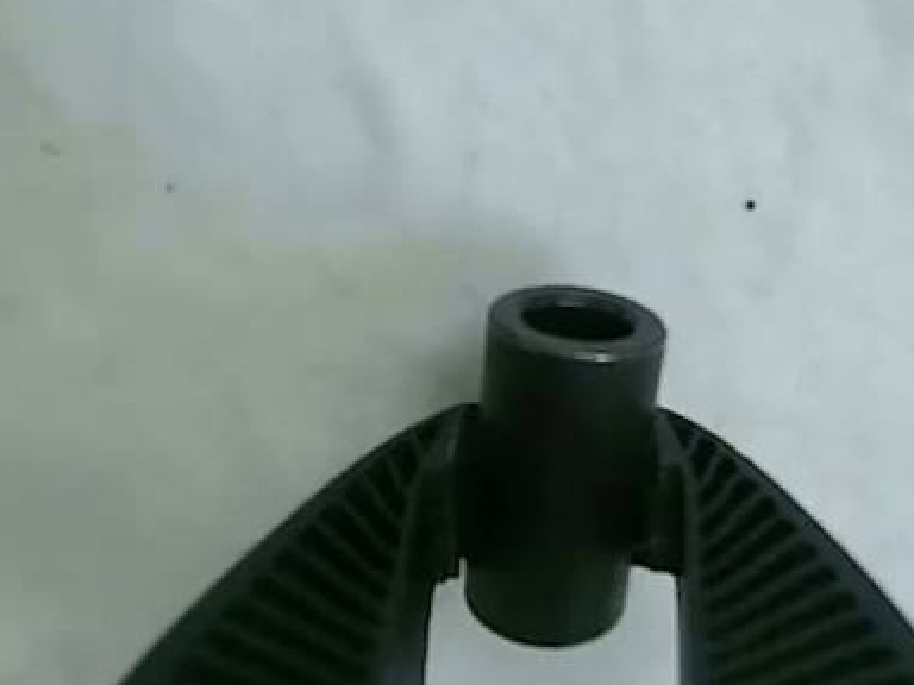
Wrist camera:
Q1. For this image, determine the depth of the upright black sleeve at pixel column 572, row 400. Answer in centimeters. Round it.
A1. Around 11 cm.

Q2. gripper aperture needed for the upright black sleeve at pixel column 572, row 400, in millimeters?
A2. Around 20 mm.

